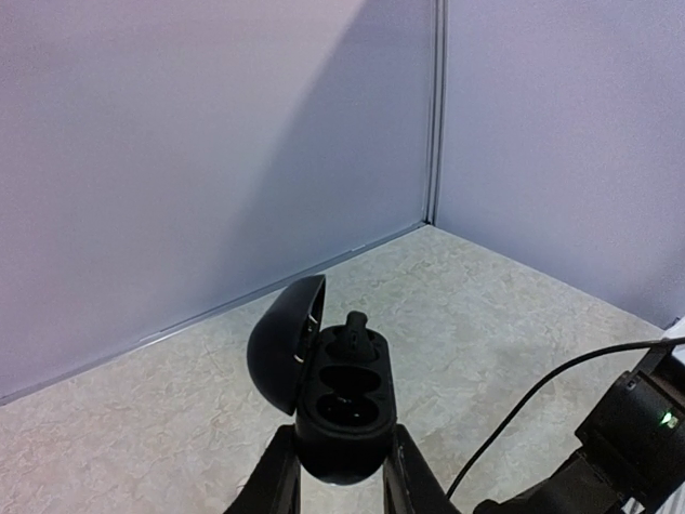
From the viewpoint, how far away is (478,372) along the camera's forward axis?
531 mm

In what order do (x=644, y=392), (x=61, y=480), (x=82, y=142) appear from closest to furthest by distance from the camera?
(x=644, y=392), (x=61, y=480), (x=82, y=142)

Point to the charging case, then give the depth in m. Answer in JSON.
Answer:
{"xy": [343, 419], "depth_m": 0.081}

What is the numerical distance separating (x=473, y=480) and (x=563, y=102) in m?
0.747

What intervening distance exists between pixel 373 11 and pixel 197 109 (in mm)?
444

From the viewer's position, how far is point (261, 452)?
0.417 m

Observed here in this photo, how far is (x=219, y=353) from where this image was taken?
0.577 meters

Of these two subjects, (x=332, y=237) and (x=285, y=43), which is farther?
(x=332, y=237)

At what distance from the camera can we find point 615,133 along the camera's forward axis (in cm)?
59.3

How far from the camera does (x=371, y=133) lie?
2.640 ft

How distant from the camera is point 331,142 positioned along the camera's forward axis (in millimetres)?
742

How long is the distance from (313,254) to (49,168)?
1.847 feet

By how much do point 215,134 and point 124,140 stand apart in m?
0.156

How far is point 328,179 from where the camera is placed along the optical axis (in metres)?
0.774

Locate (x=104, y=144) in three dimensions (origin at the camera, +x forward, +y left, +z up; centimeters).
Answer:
(45.5, 35.6, 16.7)

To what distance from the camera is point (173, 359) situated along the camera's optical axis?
1.822 ft

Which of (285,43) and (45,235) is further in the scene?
(285,43)

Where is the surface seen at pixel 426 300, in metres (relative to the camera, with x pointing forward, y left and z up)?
(0.702, -0.164, -0.084)
